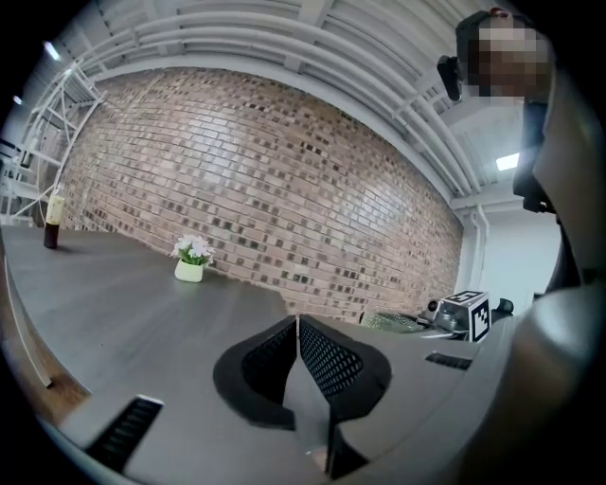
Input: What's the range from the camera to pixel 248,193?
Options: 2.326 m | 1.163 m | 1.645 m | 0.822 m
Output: 0.822 m
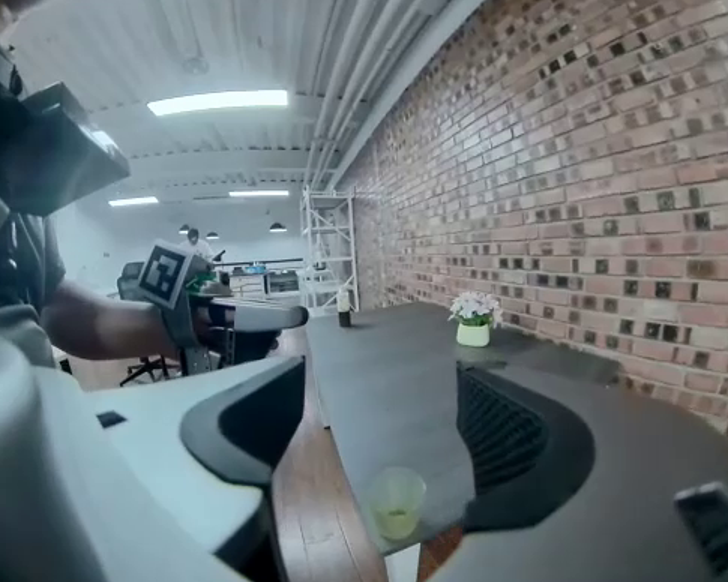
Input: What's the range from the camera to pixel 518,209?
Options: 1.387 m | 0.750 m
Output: 0.750 m
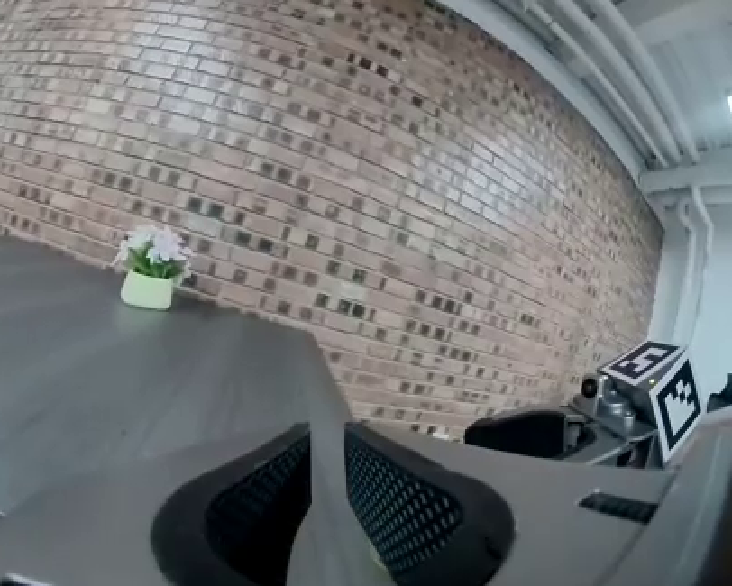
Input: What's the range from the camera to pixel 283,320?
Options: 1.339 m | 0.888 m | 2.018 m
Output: 0.888 m
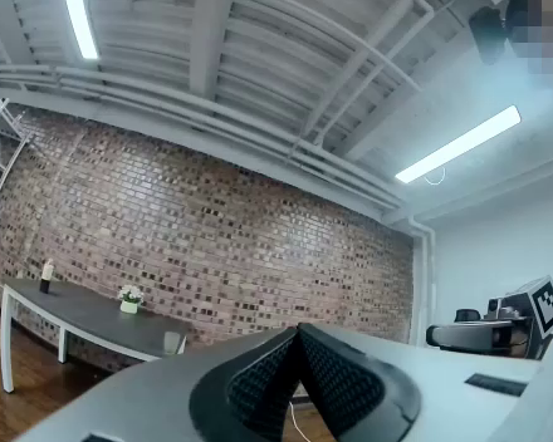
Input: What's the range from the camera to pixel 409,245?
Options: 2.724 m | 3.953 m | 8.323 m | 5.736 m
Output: 2.724 m
